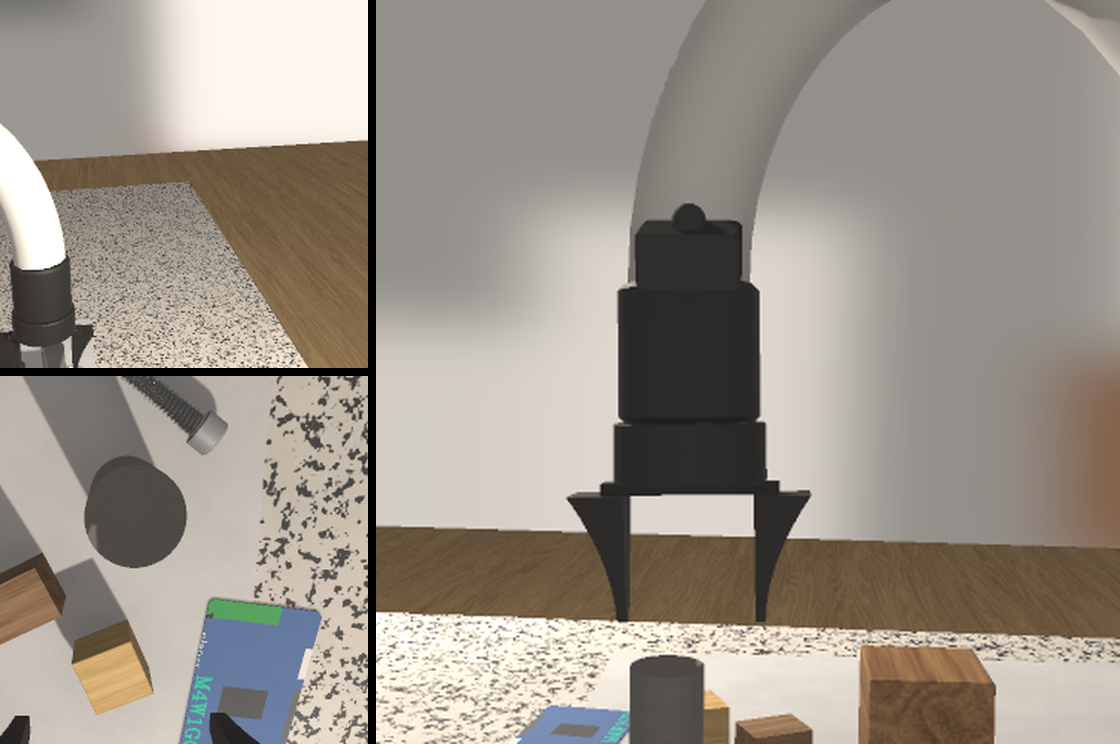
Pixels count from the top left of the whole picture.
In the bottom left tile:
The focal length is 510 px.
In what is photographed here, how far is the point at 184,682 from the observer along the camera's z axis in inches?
9.90

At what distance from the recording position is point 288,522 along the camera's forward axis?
24.0 centimetres

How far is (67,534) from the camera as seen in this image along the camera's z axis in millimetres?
226

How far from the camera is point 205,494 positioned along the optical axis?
9.11 inches

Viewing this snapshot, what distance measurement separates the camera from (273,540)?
24.1cm

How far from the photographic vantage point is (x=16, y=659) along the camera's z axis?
0.236m

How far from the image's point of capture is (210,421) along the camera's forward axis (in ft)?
0.690

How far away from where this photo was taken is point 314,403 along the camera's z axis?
0.230m
